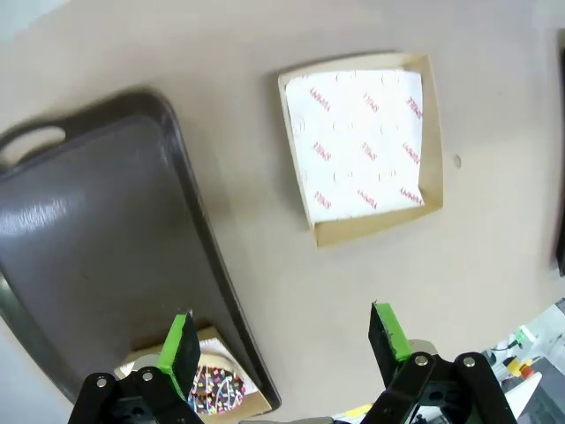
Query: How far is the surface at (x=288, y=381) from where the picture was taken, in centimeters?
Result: 37.2 centimeters
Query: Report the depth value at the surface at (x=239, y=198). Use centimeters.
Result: 27.3 centimeters
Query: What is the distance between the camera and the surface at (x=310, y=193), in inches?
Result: 11.1 inches
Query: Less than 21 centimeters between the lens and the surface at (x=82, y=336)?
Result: no
